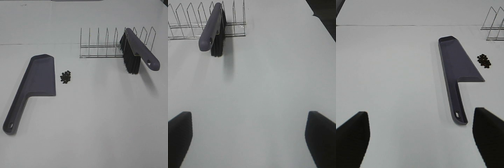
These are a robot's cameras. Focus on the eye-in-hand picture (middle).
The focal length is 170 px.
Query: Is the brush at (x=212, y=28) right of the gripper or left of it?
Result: left
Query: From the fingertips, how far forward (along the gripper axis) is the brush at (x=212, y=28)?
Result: ~36.4 centimeters
